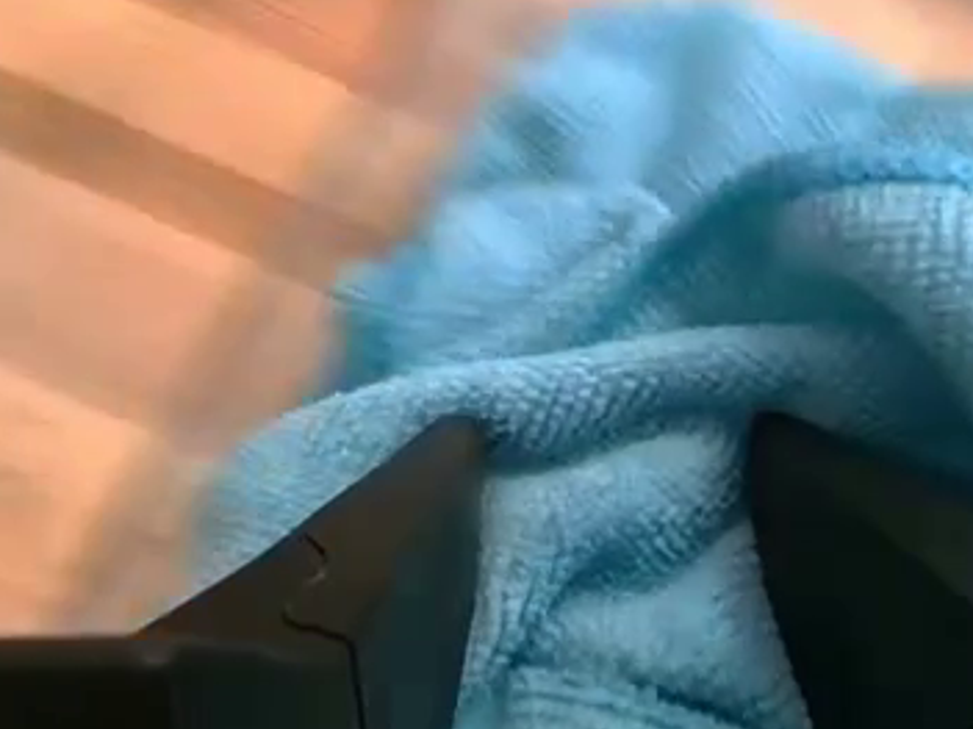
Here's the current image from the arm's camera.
Q1. How far are the gripper fingertips from the blue towel near (968, 353)?
A1. ~0.040 m

